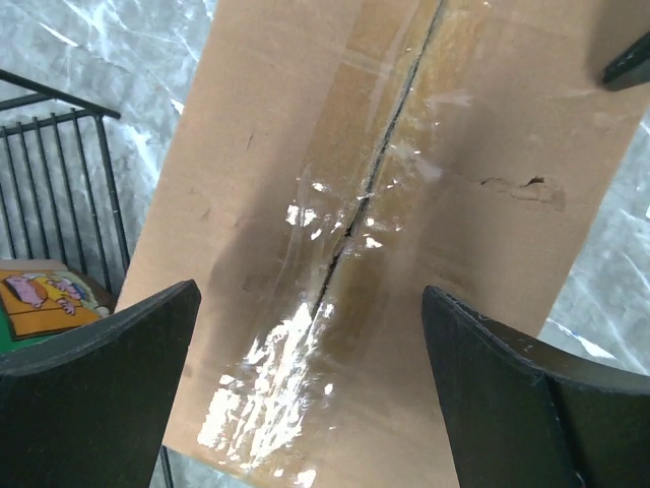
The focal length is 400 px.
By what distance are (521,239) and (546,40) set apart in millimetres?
70

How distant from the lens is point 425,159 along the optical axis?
0.148 m

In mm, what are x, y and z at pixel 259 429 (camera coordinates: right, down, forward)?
(-27, 76, 164)

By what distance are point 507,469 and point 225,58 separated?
0.160 m

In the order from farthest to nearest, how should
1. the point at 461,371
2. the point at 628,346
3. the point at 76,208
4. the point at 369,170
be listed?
the point at 76,208 → the point at 628,346 → the point at 369,170 → the point at 461,371

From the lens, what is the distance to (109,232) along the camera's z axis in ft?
0.914

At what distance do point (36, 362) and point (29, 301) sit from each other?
169mm

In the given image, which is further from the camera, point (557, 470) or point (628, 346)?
point (628, 346)

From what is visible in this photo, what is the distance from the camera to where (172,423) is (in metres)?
0.169

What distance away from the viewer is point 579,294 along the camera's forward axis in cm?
23.9

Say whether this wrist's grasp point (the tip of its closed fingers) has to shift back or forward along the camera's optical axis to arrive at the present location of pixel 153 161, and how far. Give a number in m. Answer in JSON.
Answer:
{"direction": "forward", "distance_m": 0.124}

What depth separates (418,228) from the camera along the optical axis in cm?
15.0

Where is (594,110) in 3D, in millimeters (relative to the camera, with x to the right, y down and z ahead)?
(94, -47, 136)

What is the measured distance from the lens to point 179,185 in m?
0.162

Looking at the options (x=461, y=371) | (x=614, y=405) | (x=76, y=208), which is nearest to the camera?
(x=614, y=405)

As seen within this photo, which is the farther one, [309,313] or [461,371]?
[309,313]

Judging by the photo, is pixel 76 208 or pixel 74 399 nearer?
pixel 74 399

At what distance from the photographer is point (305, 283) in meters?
0.158

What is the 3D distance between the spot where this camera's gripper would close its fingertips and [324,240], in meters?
0.022

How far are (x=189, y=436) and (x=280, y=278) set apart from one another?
0.262 feet

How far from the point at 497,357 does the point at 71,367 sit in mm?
86

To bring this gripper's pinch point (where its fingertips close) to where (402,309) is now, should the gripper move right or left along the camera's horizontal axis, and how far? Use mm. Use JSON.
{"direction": "right", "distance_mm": 36}

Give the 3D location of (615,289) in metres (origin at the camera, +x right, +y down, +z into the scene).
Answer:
(0.176, 0.026, 0.236)

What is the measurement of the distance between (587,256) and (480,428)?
193mm

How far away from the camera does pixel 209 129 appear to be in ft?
0.521

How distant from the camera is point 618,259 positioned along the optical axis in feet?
0.771

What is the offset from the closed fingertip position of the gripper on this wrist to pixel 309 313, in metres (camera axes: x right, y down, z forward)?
(0.000, 0.009, 0.009)
